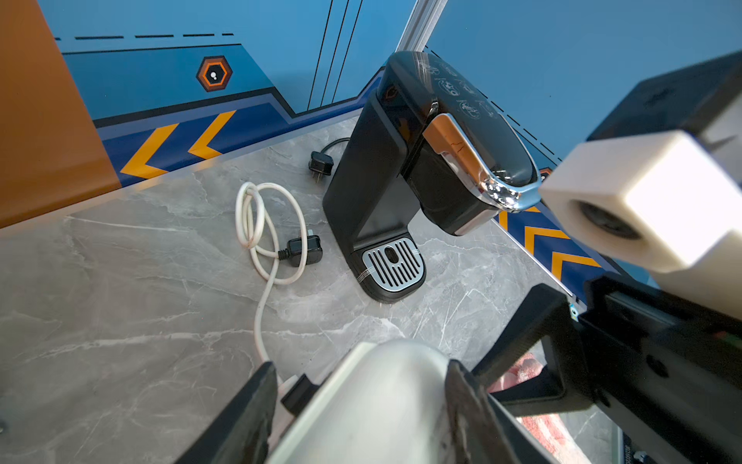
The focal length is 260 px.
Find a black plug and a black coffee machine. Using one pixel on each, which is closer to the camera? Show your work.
Black plug: at (292, 253), depth ≈ 34.2 cm
Black coffee machine: at (436, 153), depth ≈ 24.9 cm
Comparison: 24.9 < 34.2
Closer: black coffee machine
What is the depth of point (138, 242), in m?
0.298
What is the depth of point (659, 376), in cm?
11.8
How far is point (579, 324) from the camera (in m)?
0.142
